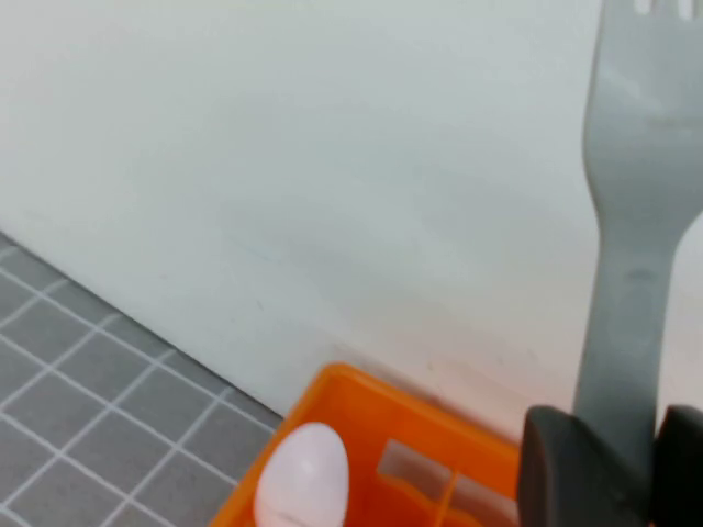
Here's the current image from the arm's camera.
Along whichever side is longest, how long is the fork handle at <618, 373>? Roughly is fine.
4 centimetres

